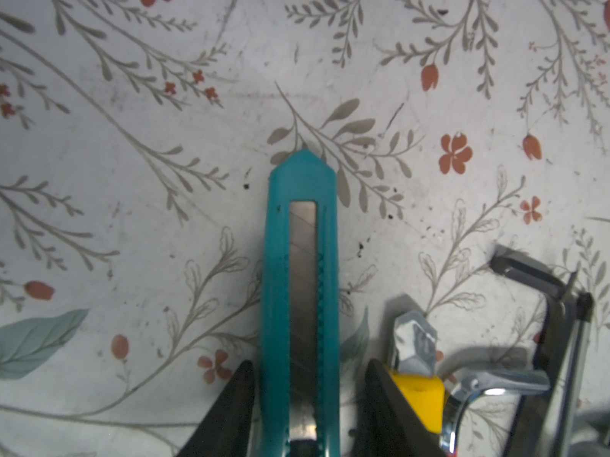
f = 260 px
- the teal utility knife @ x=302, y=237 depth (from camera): 0.09 m
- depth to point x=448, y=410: 0.10 m
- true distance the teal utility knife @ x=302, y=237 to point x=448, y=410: 0.09 m
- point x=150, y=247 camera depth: 0.09 m
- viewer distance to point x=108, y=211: 0.09 m
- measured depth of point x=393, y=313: 0.11 m
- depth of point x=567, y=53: 0.11 m
